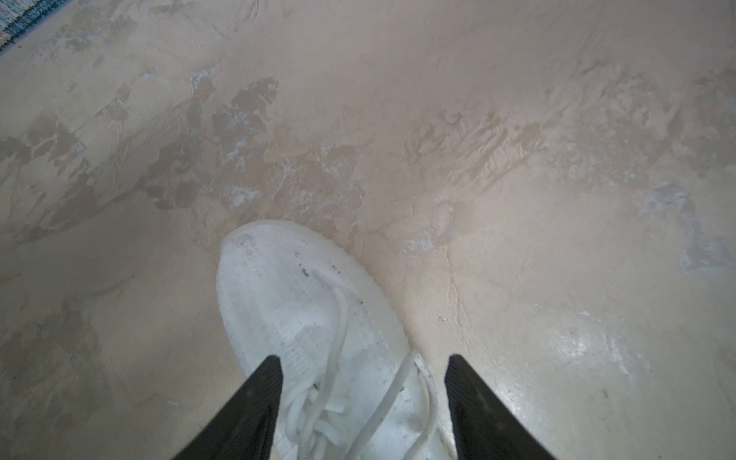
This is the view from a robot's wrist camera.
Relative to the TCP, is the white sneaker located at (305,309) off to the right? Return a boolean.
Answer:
false
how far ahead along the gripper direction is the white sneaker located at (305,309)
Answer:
5.2 cm forward.
